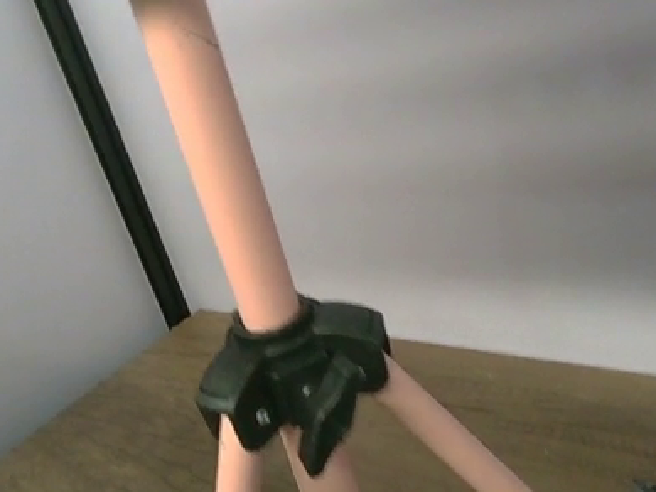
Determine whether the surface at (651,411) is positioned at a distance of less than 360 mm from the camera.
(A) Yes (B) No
B
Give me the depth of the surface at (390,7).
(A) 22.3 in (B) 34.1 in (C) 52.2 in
A
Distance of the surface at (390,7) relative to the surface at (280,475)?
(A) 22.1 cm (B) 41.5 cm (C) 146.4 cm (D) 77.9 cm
B
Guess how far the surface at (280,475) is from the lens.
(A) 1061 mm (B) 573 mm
B
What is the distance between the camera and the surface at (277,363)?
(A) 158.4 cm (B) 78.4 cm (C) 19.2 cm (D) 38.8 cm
C
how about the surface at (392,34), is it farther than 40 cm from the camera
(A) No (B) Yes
B
